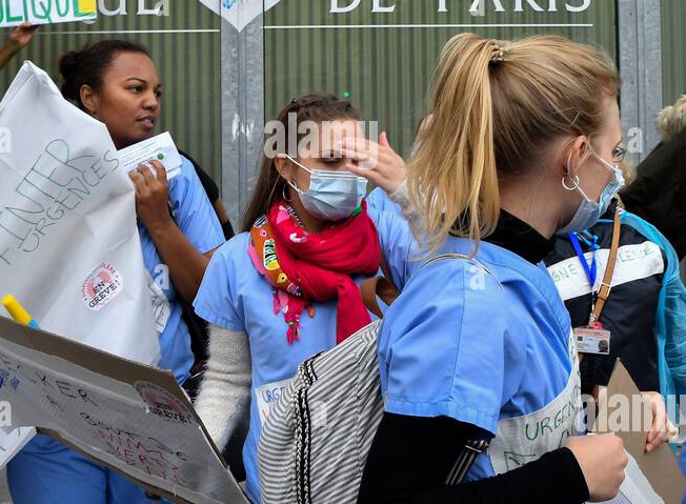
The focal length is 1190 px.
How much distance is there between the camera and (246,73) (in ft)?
21.4

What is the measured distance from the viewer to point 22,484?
3205 mm

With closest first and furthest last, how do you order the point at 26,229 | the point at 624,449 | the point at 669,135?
1. the point at 624,449
2. the point at 26,229
3. the point at 669,135

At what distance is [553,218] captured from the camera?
77.0 inches

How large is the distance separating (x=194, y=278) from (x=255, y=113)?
3.39m

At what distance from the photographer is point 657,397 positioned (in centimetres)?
208

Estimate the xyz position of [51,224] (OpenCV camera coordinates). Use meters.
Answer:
(-0.74, -0.07, 2.98)

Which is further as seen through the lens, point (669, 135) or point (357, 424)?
point (669, 135)

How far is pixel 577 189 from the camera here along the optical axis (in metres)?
1.96

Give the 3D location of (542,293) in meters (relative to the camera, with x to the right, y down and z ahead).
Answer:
(0.31, 0.06, 1.85)

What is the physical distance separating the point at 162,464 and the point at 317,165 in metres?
1.18

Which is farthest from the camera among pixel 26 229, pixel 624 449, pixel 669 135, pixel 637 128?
pixel 637 128

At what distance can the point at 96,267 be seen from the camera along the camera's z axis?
10.2ft

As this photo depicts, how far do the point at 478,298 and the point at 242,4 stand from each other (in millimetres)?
5035

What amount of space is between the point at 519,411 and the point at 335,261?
4.20 feet

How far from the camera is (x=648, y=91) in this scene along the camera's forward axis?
6.49m

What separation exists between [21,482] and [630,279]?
1.71m

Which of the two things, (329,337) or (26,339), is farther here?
(329,337)

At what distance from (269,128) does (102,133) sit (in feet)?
11.6

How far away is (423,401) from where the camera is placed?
165 cm

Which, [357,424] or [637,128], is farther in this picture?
[637,128]

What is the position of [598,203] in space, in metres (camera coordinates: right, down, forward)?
(0.43, -0.08, 2.02)

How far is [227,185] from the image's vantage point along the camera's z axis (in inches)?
261
